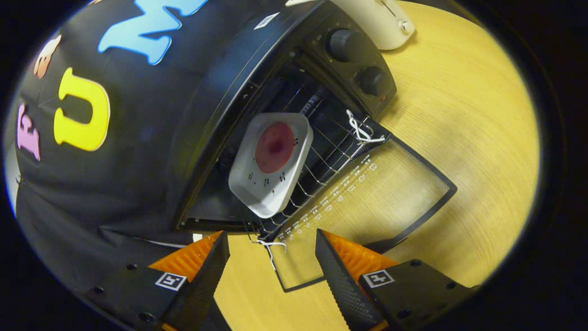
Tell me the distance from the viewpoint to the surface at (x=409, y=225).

0.157 meters

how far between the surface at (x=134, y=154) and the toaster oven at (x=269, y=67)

0.603 meters

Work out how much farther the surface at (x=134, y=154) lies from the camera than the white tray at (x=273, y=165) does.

0.163 meters

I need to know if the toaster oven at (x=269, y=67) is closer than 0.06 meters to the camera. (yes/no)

no

